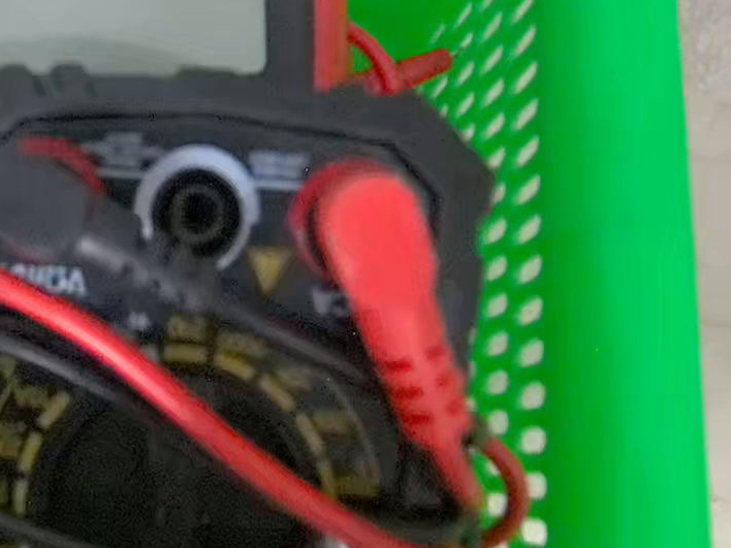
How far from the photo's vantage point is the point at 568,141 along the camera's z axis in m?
0.141

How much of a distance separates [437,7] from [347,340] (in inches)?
5.42

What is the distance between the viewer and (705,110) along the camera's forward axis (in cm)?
25.5

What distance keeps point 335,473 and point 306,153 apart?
0.034 m

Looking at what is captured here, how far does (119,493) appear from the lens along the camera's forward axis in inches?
3.11

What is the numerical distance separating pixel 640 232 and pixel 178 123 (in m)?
0.083

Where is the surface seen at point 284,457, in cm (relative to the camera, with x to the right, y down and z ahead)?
(-0.9, 2.0, 8.0)

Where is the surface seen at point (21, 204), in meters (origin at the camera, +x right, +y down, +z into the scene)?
(-0.037, -0.007, 0.070)

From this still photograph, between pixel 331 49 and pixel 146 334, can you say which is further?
pixel 331 49

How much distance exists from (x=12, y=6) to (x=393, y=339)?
3.93 inches

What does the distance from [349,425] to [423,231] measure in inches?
0.87

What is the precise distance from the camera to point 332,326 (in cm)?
8.1

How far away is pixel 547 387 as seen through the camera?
0.134 metres

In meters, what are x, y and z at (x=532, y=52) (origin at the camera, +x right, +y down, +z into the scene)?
(0.029, -0.040, 0.155)

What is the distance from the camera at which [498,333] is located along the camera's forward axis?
5.88 inches

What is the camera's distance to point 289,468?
79 millimetres

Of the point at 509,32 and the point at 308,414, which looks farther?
the point at 509,32

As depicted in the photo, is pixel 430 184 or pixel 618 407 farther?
pixel 618 407

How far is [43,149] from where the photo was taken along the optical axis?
0.073 metres

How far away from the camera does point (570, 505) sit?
0.126 m

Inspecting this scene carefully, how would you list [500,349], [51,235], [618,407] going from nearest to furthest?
[51,235], [618,407], [500,349]

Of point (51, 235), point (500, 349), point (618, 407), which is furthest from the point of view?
point (500, 349)
